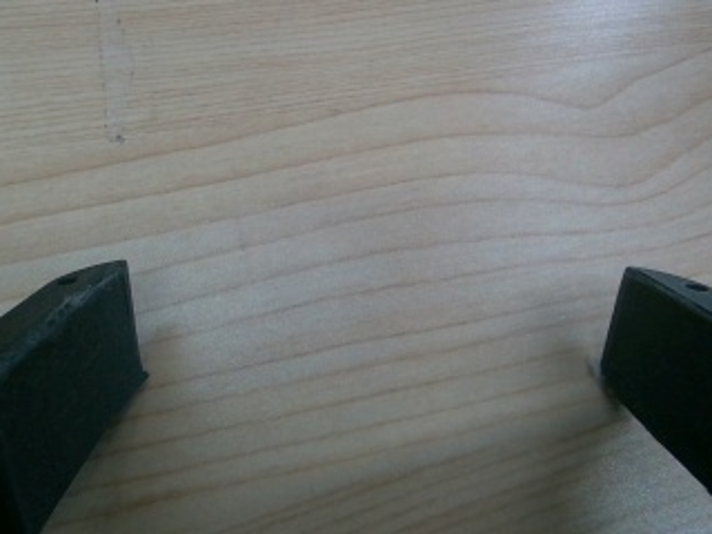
Q: Distance, pixel (114, 219) to pixel (285, 410)? Report lengths in centimeters. Round it. Answer in JSON.
A: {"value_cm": 6}
Q: Tell me the distance from the camera to pixel (410, 321). Report lengths in centimeters. Round it. Answer in JSON.
A: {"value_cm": 10}
Q: How far is pixel (483, 332) located from pixel (350, 321)? Report lengths in centimeters. Round it. Answer in JSON.
A: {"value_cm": 3}
Q: how far is it pixel (410, 321) to pixel (401, 457)
Report lengths in centimeters. Round it. Answer in JSON.
A: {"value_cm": 3}
